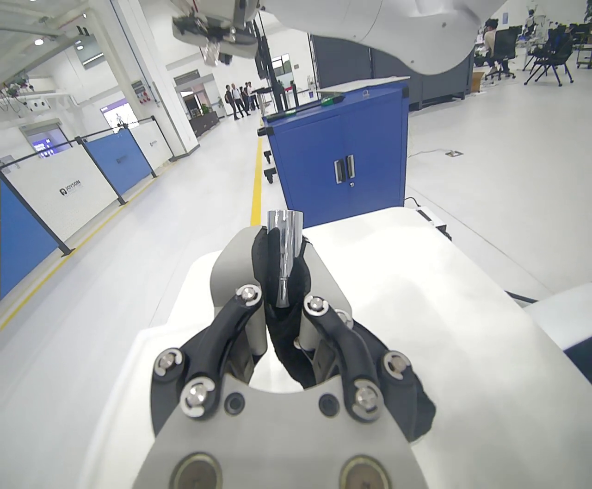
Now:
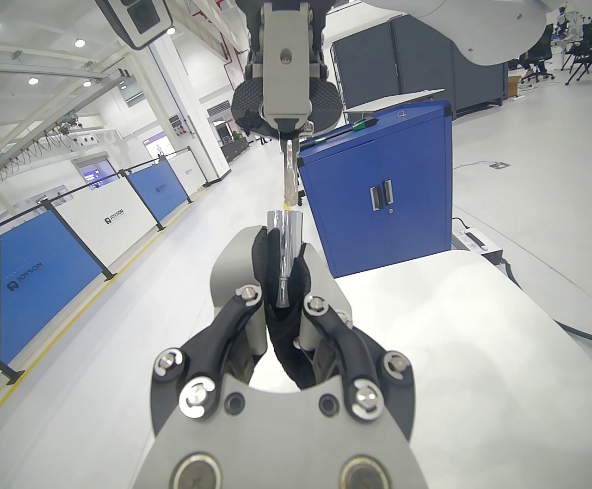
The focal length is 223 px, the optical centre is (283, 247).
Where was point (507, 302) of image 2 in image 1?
[430, 241]
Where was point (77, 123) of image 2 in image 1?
[28, 85]
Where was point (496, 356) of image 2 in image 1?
[417, 276]
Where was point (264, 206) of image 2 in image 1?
[235, 185]
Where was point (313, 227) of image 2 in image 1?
[282, 204]
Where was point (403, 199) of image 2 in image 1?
[364, 174]
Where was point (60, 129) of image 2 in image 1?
[8, 91]
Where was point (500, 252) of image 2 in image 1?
[444, 226]
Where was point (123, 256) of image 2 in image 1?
[81, 230]
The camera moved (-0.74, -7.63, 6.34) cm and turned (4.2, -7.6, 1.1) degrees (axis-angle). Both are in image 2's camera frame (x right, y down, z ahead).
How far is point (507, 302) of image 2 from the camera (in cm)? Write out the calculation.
In image 1: (430, 241)
Lens distortion: too large to triangulate
Estimated depth ≈ 33.4 cm
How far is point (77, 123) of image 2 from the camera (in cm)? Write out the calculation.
In image 1: (28, 85)
Lens distortion: too large to triangulate
Estimated depth ≈ 461.8 cm
